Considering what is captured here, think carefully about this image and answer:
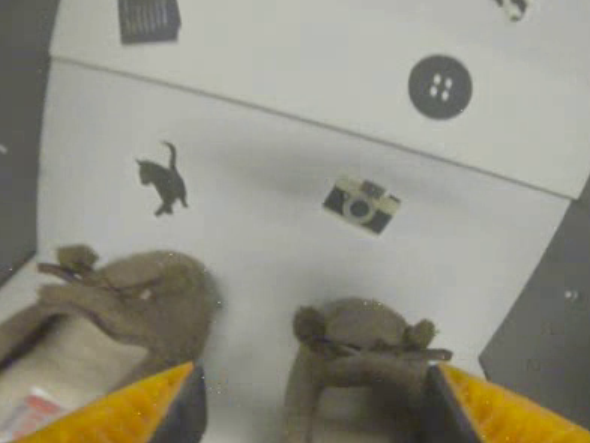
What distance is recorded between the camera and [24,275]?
0.30 metres

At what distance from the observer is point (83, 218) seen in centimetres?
29.8

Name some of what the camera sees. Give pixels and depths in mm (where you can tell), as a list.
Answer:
- dark square (150,14)
- white back wall (331,27)
- round button (440,87)
- cat (162,179): 282 mm

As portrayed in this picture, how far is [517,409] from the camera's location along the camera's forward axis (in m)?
0.12

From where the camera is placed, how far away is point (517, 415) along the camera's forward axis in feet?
0.37

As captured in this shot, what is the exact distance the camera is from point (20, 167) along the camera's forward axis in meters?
0.26

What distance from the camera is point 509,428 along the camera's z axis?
106 millimetres
